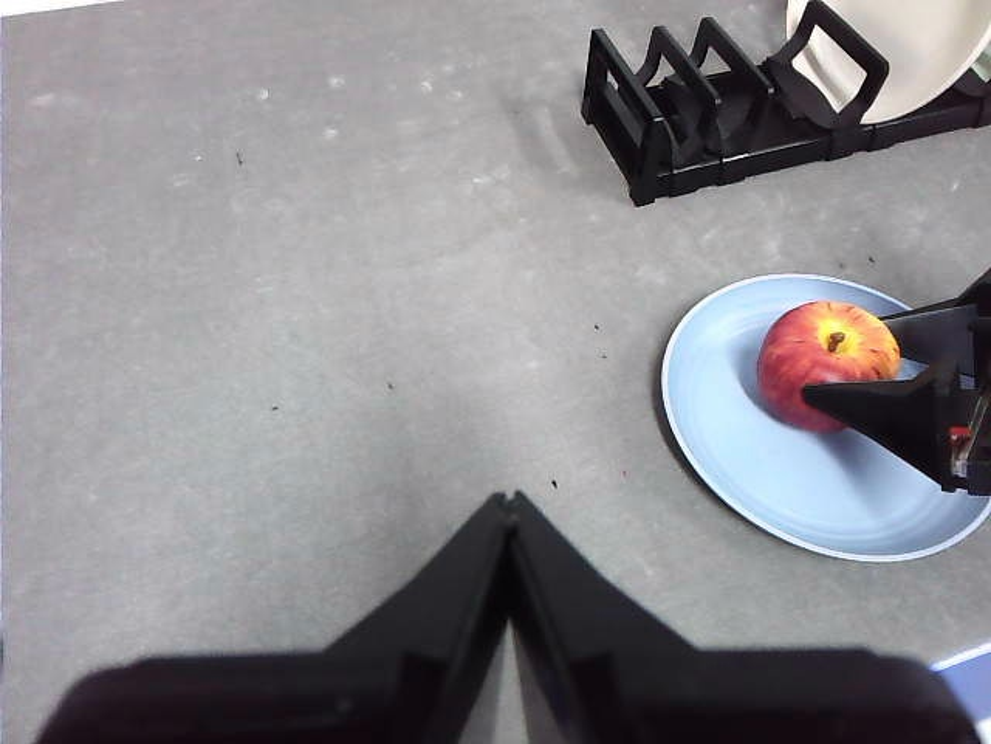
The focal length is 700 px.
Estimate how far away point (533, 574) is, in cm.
9.6
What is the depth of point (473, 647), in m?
0.088
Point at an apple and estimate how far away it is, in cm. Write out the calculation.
Pixel: (824, 341)
Endpoints: (772, 411), (870, 313)
Size in the image = sqrt((870 - 772)^2 + (411 - 313)^2) = 139 px
Physical size ≈ 7.7 cm
Distance = focal length * physical size / size in the image = 700 * 7.7 / 139 = 38.8 cm
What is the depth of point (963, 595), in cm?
37.7
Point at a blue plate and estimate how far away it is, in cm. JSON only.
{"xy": [833, 495], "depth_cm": 40.3}
